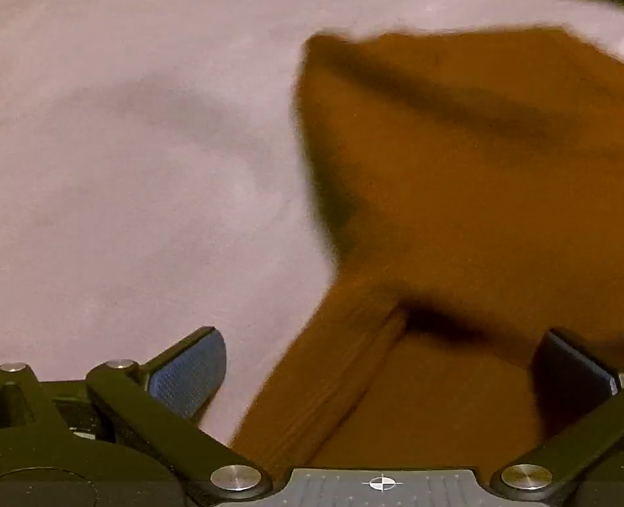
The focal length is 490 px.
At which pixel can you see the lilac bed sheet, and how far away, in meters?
(49, 189), 0.214 meters

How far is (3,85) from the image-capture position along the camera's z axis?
28.9 cm

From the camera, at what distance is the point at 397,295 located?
0.488 ft

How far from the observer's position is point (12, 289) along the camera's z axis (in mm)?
175

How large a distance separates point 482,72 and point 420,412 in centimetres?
18.6

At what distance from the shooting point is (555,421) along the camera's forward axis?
0.379 feet

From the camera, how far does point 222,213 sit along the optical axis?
0.202 metres

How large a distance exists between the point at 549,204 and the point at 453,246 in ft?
0.161

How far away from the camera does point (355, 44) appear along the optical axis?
0.230 m

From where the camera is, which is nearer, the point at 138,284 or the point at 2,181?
the point at 138,284

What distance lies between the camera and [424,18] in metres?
0.328

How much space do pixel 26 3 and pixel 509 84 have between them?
0.462 meters

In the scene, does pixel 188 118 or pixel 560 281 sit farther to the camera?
pixel 188 118

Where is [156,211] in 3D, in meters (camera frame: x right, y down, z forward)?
(-0.067, -0.017, 0.202)

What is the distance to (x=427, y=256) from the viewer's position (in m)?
0.160

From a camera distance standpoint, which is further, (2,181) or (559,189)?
(2,181)

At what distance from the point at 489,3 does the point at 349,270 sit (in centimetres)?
31.8

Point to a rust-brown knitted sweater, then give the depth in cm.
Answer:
(576, 189), 18.1 cm

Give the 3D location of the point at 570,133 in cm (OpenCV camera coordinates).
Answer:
(12.1, -5.6, 20.5)
